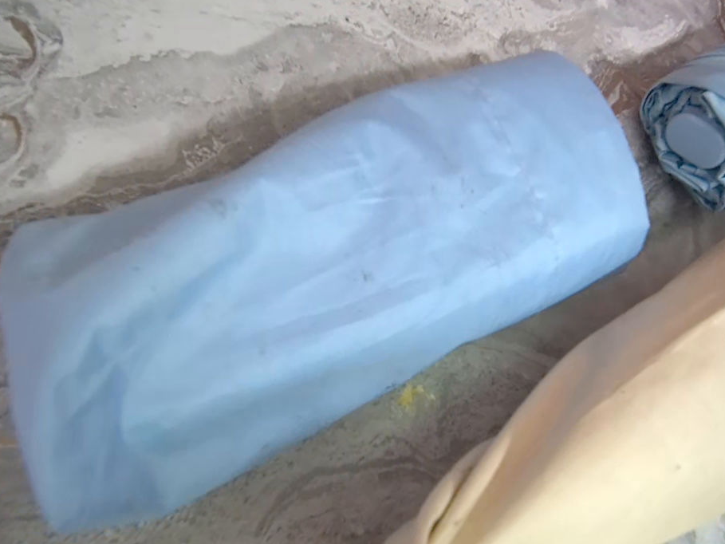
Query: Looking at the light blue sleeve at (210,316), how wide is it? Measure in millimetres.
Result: 57
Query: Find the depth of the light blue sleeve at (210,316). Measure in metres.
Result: 0.102
